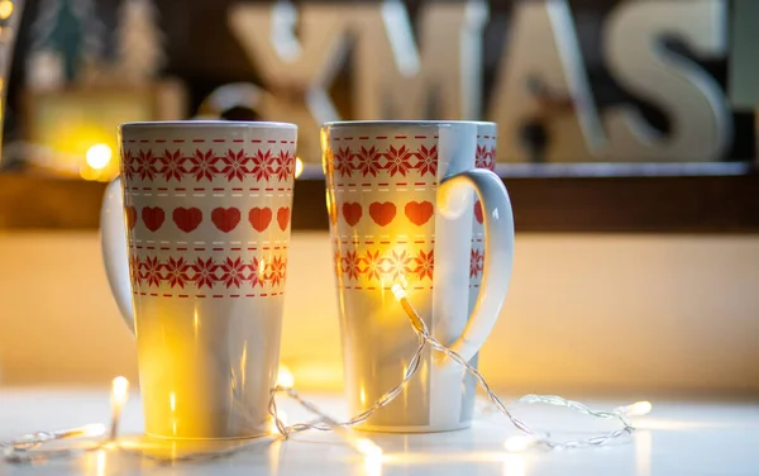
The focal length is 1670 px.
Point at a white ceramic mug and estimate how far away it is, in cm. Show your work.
Position in the image: (203, 269)
Endpoints: (200, 122), (205, 436)
Size in pixels = sqrt((205 - 200)**2 + (436 - 122)**2) = 314 px
Actual size ~ 14.8 cm
Depth = focal length * actual size / size in pixels = 1670 * 14.8 / 314 = 78.7 cm
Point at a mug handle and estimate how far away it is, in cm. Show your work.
Position in the image: (492, 250)
Endpoints: (477, 351), (480, 169)
Size in pixels = sqrt((480 - 477)**2 + (351 - 169)**2) = 182 px
Actual size ~ 8.4 cm
Depth = focal length * actual size / size in pixels = 1670 * 8.4 / 182 = 77.1 cm
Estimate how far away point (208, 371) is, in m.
0.788
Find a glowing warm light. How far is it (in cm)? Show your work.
Position in the image: (118, 403)
Endpoints: (113, 439), (122, 377)
Size in pixels = sqrt((122 - 113)**2 + (439 - 377)**2) = 63 px
Actual size ~ 3.2 cm
Depth = focal length * actual size / size in pixels = 1670 * 3.2 / 63 = 84.8 cm
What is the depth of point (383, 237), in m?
0.801
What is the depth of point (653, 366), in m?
1.015
